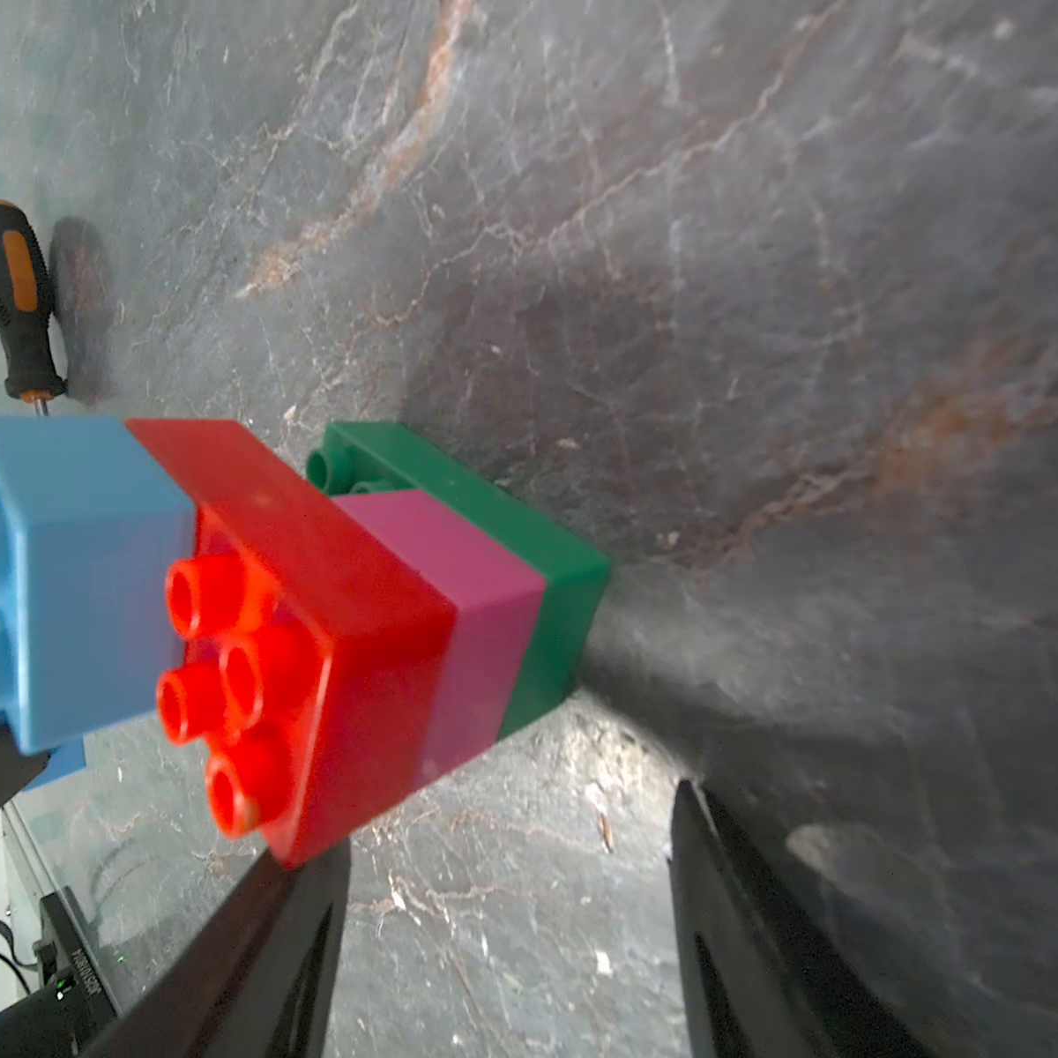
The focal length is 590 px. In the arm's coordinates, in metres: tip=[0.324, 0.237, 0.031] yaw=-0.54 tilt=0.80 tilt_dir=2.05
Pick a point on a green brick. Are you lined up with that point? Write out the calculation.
Green brick: pixel (374, 457)
Where the gripper would land if lowered straight down: (602, 801)
Gap right in the picture ≈ -0.040 m
Gap up in the picture ≈ 0.060 m
Picture right, in the arm's axes = (cos(yaw), sin(yaw)) = (cos(-0.54), sin(-0.54)) = (0.858, -0.514)
Picture up, in the arm's axes = (-sin(yaw), cos(yaw)) = (0.514, 0.858)
Move = gap right × picture right + gap up × picture up = -0.040 × (0.858, -0.514) + 0.060 × (0.514, 0.858) = (-0.003, 0.072) m
Target = tip + move = (0.324, 0.237) + (-0.003, 0.072) = (0.321, 0.309) m
Length of the move = √((-0.003)² + 0.072²) = 0.072 m
Lined up (within 0.02 m)? 0.072 ≥ 0.02, so no
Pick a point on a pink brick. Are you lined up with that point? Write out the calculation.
Pink brick: pixel (468, 567)
Where the gripper would land if lowered straight down: (602, 801)
Gap right in the picture ≈ -0.005 m
Gap up in the picture ≈ 0.044 m
Picture right, in the arm's axes = (cos(yaw), sin(yaw)) = (cos(-0.54), sin(-0.54)) = (0.858, -0.514)
Picture up, in the arm's axes = (-sin(yaw), cos(yaw)) = (0.514, 0.858)
Move = gap right × picture right + gap up × picture up = -0.005 × (0.858, -0.514) + 0.044 × (0.514, 0.858) = (0.018, 0.040) m
Target = tip + move = (0.324, 0.237) + (0.018, 0.040) = (0.342, 0.277) m
Length of the move = √(0.018² + 0.040²) = 0.044 m
Lined up (within 0.02 m)? 0.044 ≥ 0.02, so no
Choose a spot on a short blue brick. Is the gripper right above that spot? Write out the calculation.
Short blue brick: pixel (63, 516)
Where the gripper would land if lowered straight down: (602, 801)
Gap right in the picture ≈ -0.028 m
Gap up in the picture ≈ 0.052 m
Picture right, in the arm's axes = (cos(yaw), sin(yaw)) = (cos(-0.54), sin(-0.54)) = (0.858, -0.514)
Picture up, in the arm's axes = (-sin(yaw), cos(yaw)) = (0.514, 0.858)
Move = gap right × picture right + gap up × picture up = -0.028 × (0.858, -0.514) + 0.052 × (0.514, 0.858) = (0.003, 0.059) m
Target = tip + move = (0.324, 0.237) + (0.003, 0.059) = (0.327, 0.296) m
Length of the move = √(0.003² + 0.059²) = 0.059 m
Lined up (within 0.02 m)? 0.059 ≥ 0.02, so no
